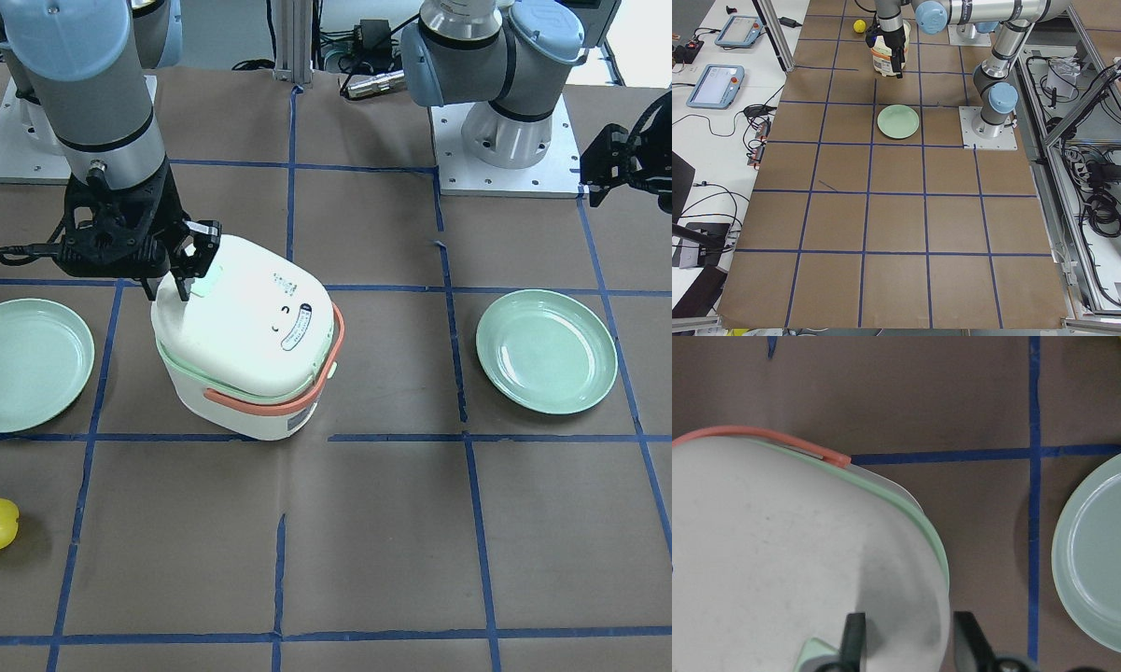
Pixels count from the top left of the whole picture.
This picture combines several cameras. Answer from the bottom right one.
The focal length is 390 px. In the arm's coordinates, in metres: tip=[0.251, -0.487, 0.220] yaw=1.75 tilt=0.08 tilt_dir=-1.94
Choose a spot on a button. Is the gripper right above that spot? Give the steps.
Button: pixel (819, 656)
Spot straight below the gripper: (909, 632)
Gap right in the image ≈ -0.040 m
Gap up in the image ≈ -0.013 m
Image right, in the arm's axes = (cos(yaw), sin(yaw)) = (cos(1.75), sin(1.75)) = (-0.178, 0.984)
Image up, in the arm's axes = (-sin(yaw), cos(yaw)) = (-0.984, -0.178)
Move = gap right × image right + gap up × image up = -0.040 × (-0.178, 0.984) + (-0.013) × (-0.984, -0.178) = (0.020, -0.037) m
New position = tip + move = (0.251, -0.487) + (0.020, -0.037) = (0.271, -0.524) m
Length of the move = √(0.020² + (-0.037)²) = 0.042 m
Lined up (within 0.02 m)? 0.042 ≥ 0.02, so no
